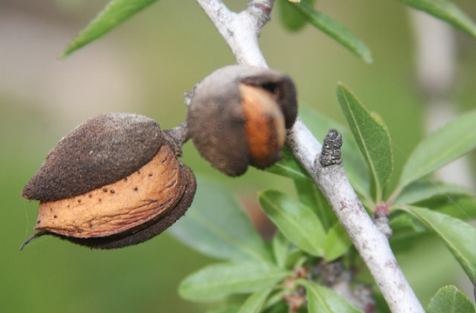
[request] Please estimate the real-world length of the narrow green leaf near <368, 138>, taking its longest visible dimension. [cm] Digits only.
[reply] 2.8
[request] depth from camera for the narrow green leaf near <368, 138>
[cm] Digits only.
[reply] 17.7
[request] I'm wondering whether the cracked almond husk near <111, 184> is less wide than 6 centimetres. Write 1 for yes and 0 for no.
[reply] 1
